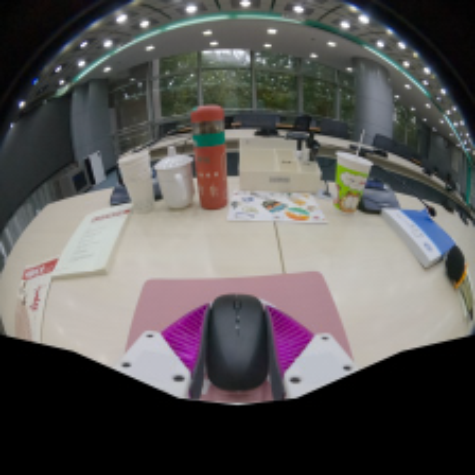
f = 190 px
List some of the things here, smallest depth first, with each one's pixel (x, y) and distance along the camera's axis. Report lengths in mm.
- pink mouse pad: [306, 295]; 221 mm
- white paper notepad: [88, 251]; 283 mm
- red thermos bottle: [208, 121]; 293 mm
- green paper cup: [350, 174]; 320 mm
- white plastic cup: [134, 170]; 342 mm
- white lidded mug: [174, 174]; 344 mm
- sticker sheet: [244, 204]; 418 mm
- beige box: [280, 170]; 471 mm

